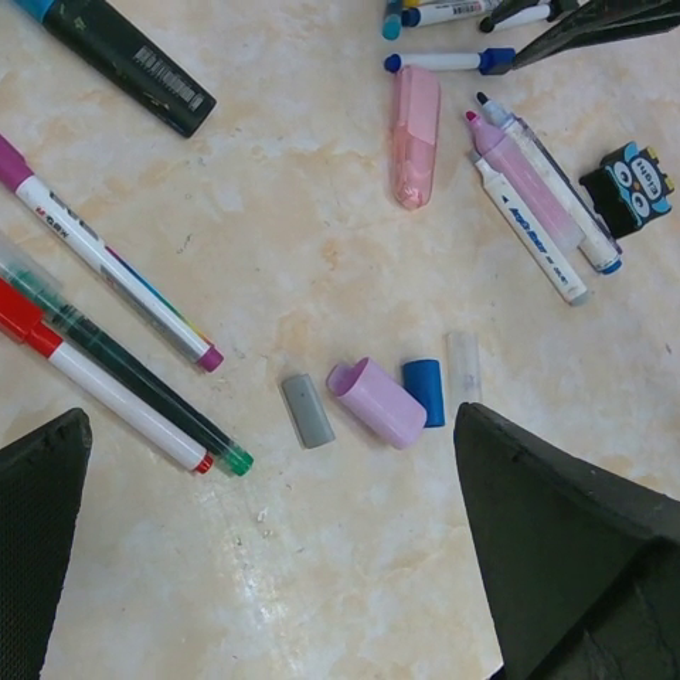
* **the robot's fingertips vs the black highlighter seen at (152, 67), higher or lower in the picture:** lower
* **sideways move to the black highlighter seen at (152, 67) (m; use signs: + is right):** -0.053
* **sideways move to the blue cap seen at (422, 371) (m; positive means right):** 0.068
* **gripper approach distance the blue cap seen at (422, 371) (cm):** 9.2
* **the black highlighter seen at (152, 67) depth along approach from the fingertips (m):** 0.172
